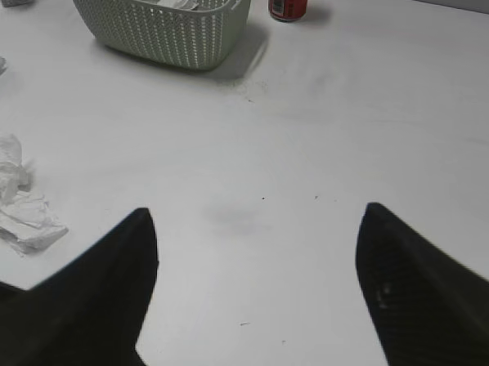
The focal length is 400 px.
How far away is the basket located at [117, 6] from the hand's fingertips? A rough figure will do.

My estimate: 0.38 metres.

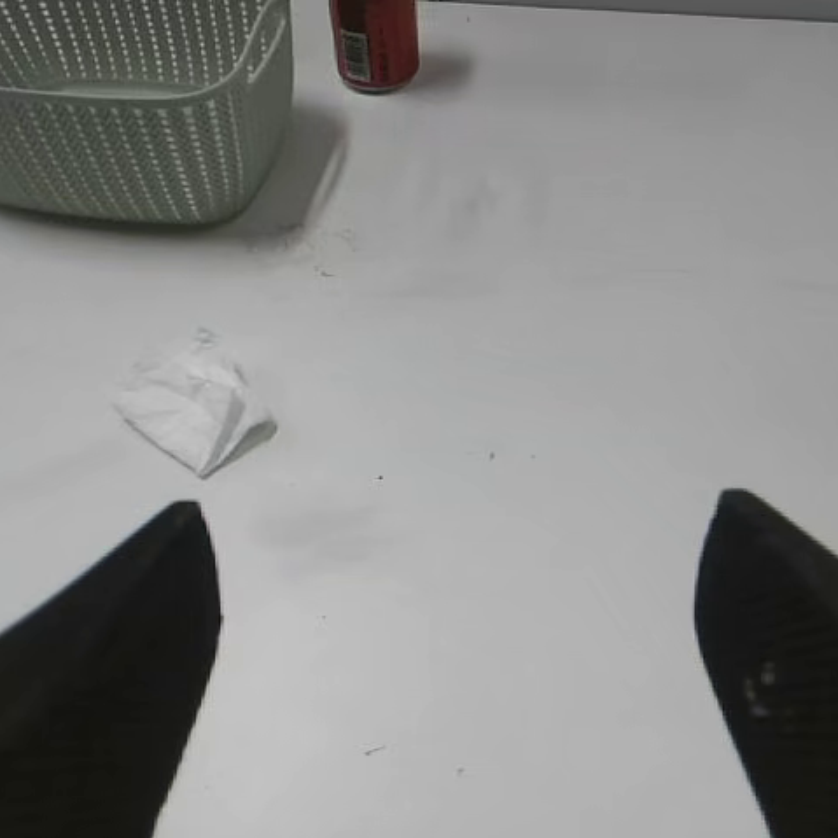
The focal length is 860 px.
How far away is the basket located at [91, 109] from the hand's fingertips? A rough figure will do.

My estimate: 0.36 metres.

